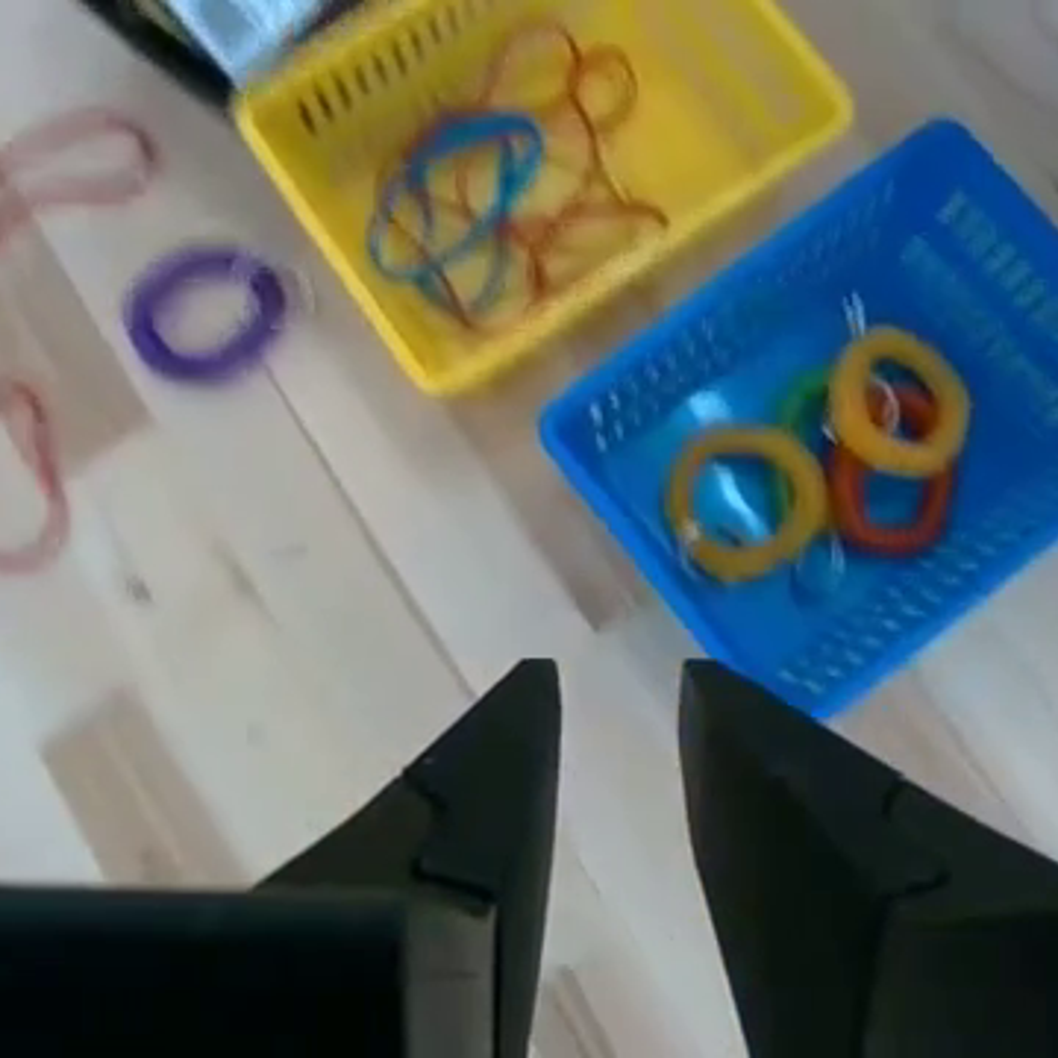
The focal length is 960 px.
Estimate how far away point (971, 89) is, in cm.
33.8
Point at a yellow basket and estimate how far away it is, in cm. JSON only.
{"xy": [742, 107], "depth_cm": 31.3}
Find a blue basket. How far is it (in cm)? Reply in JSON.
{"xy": [924, 239], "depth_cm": 30.3}
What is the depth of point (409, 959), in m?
0.037
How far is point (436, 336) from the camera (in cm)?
32.6
